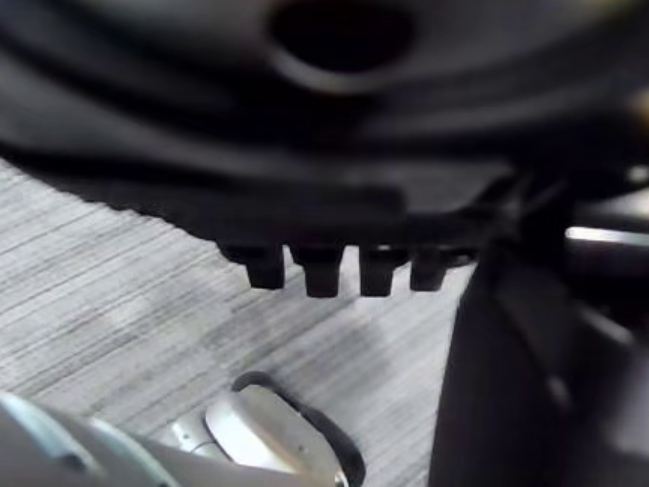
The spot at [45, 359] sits 53.6 centimeters from the camera.
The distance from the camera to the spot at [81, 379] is 53.2 centimeters.
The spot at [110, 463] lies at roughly 7.8 centimeters from the camera.
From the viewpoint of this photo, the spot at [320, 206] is 6.6 centimeters away.
